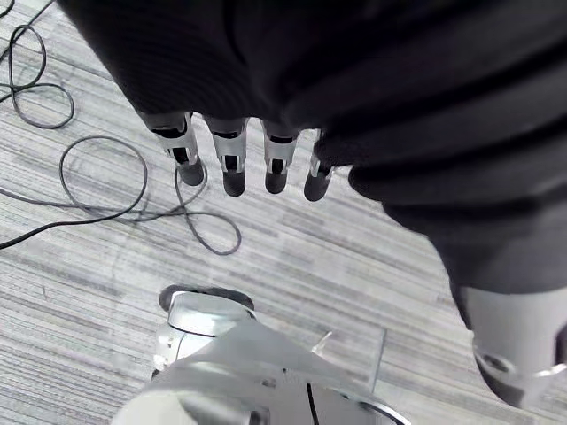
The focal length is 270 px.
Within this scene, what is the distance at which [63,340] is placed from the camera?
1.621 feet

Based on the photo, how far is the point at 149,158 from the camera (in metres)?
0.591

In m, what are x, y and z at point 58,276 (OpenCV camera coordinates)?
(-0.447, 0.105, 0.515)

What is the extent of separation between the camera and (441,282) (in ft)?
2.155

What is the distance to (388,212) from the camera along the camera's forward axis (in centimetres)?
9.8

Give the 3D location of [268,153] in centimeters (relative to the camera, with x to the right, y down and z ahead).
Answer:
(-1.4, -4.6, 17.8)

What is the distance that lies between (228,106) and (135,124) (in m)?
0.633

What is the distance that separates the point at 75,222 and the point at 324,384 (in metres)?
0.581

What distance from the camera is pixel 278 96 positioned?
73 mm

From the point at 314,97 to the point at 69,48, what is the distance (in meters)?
0.830

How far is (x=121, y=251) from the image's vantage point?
1.785 feet

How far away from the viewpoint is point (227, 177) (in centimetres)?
19.8

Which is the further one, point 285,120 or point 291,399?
point 291,399

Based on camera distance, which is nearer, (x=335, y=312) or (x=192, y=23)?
(x=192, y=23)

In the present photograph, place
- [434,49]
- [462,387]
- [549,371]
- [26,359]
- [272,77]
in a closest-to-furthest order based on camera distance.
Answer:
[434,49] → [272,77] → [549,371] → [26,359] → [462,387]

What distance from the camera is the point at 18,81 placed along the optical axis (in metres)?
0.573

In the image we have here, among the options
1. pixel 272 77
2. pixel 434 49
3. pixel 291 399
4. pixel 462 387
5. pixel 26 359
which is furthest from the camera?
pixel 462 387

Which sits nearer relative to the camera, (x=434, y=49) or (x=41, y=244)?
(x=434, y=49)

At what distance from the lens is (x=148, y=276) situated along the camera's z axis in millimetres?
543

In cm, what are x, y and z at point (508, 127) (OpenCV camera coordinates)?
(4.6, -2.0, 5.6)

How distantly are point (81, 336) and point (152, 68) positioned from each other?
0.610 meters

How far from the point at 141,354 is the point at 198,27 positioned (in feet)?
1.971

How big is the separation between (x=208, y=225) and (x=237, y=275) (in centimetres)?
12.8
